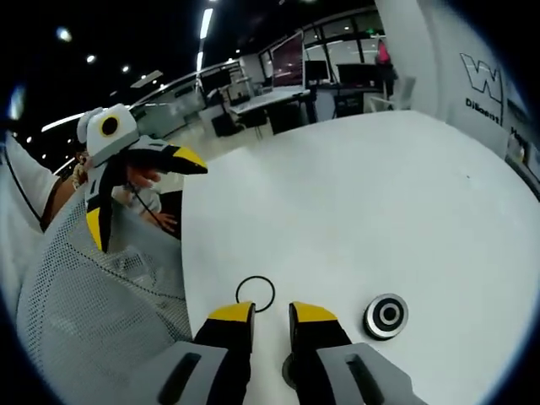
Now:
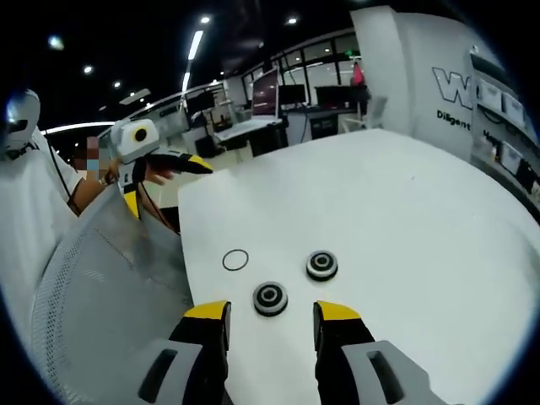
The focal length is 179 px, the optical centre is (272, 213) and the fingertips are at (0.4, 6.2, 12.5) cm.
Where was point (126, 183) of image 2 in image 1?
[91, 195]
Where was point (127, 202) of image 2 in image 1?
[88, 222]
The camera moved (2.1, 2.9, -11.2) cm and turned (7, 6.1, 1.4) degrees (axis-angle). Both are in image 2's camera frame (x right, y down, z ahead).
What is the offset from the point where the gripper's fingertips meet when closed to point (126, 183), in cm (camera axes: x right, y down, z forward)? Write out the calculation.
Same point in image 1: (91, 195)
Lens distortion: too large to triangulate
Depth by eye ~ 20.0 cm
Right of the camera ~ -22.1 cm
Down from the camera ~ -4.6 cm
From the fingertips = (right, down, depth) - fingertips = (-22.1, -4.6, 20.0) - (0.4, 6.2, 12.5) = (-22.5, -10.8, 7.5) cm
Between the fingers? no
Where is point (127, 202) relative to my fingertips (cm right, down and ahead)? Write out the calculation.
Same point in image 1: (88, 222)
Lens distortion: too large to triangulate
Depth by eye ~ 18.3 cm
Right of the camera ~ -19.6 cm
Down from the camera ~ -1.6 cm
From the fingertips = (right, down, depth) - fingertips = (-19.6, -1.6, 18.3) - (0.4, 6.2, 12.5) = (-20.0, -7.8, 5.8) cm
Between the fingers? no
